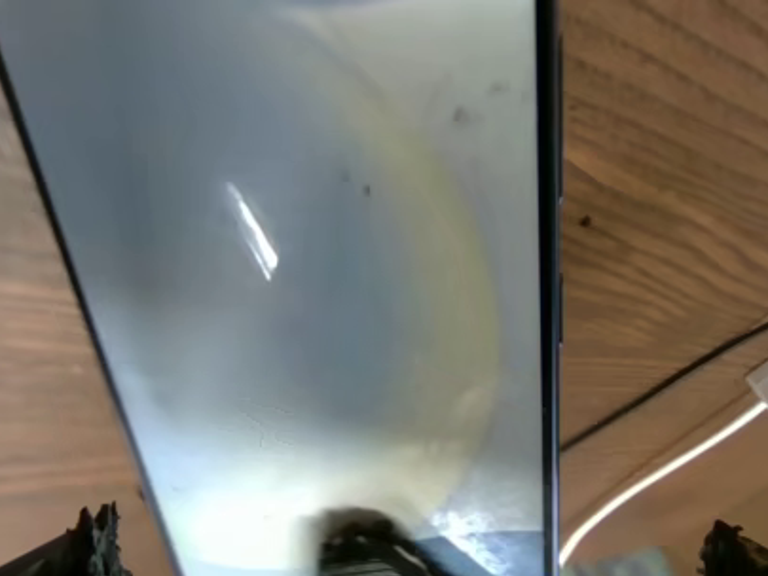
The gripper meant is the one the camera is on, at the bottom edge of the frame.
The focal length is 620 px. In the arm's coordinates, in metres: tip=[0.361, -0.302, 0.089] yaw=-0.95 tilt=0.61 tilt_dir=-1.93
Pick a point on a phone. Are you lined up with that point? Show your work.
Phone: pixel (366, 323)
Going straight down, the gripper lands at: (397, 525)
Error right in the image ≈ 0.001 m
Error up in the image ≈ 0.032 m
Image right, in the arm's axes = (cos(yaw), sin(yaw)) = (cos(-0.95), sin(-0.95)) = (0.582, -0.813)
Image up, in the arm's axes = (-sin(yaw), cos(yaw)) = (0.813, 0.582)
Move = error right * image right + error up * image up = 0.001 * (0.582, -0.813) + 0.032 * (0.813, 0.582) = (0.027, 0.018) m
Goal = tip + move = (0.361, -0.302) + (0.027, 0.018) = (0.388, -0.284) m
Distance to move = sqrt(0.027^2 + 0.018^2) = 0.032 m
Lined up (within 0.02 m)? 0.032 >= 0.02, so no
